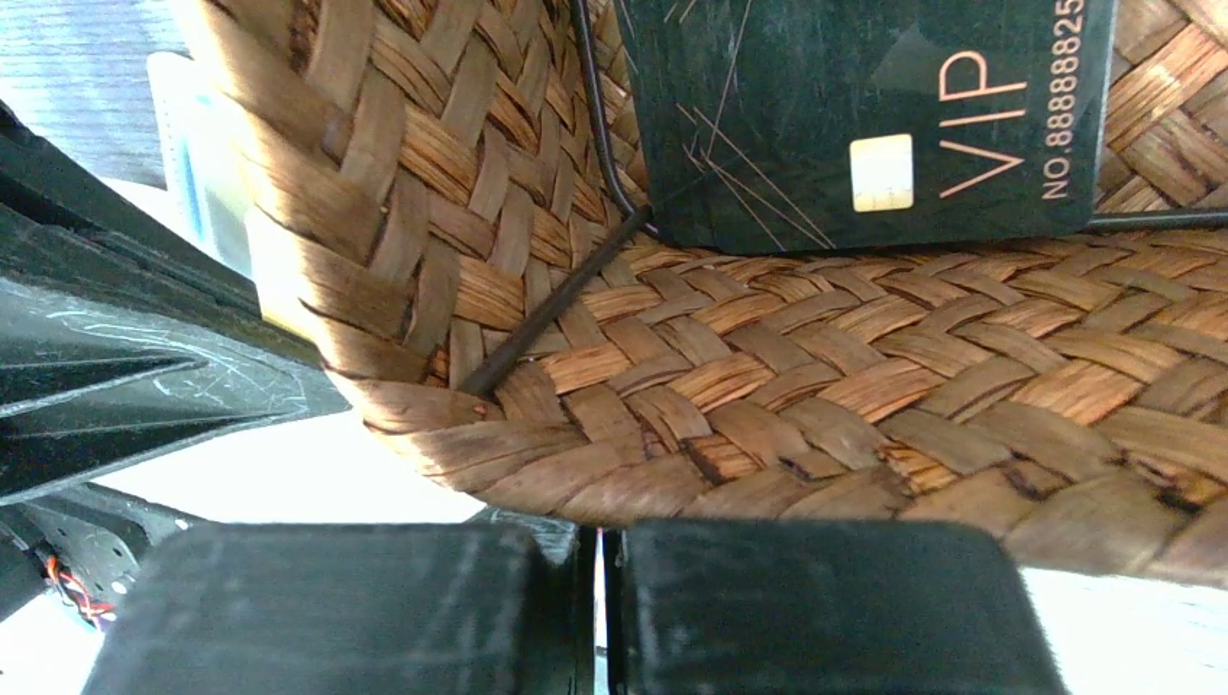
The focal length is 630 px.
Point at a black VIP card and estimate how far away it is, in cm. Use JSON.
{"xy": [869, 118], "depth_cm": 9.0}
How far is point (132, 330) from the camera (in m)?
0.12
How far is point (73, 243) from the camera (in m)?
0.11
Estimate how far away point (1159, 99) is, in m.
0.09
